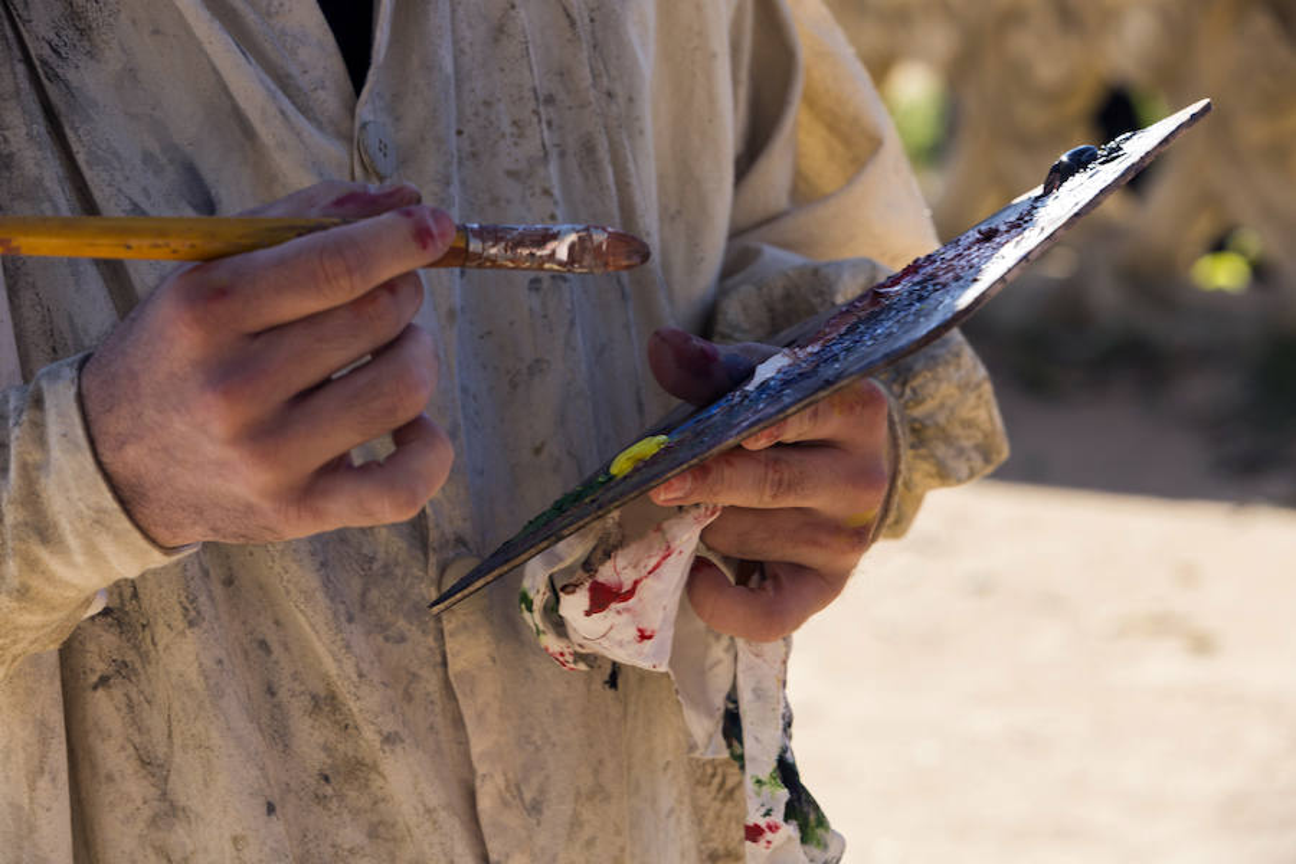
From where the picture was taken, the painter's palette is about 78cm away.
